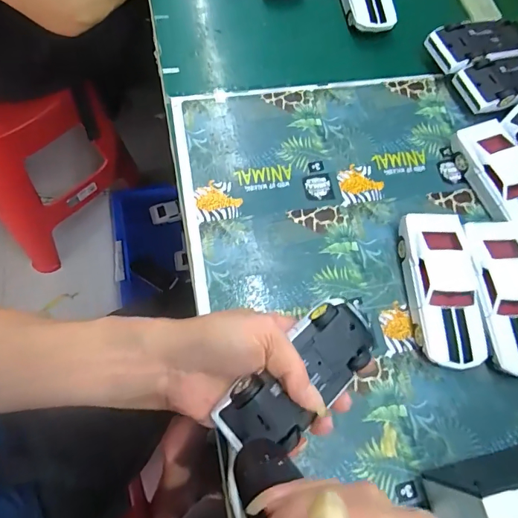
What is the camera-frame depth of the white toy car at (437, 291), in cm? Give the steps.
Opposite edges: (427, 213), (458, 370)
Real span across the view ≈ 13.9 cm
Span in the image = sqrt((458 - 427)^2 + (370 - 213)^2) = 160 px
Focal length ≈ 420 px
Depth = focal length * real span / span in the image = 420 * 13.9 / 160 = 36.5 cm
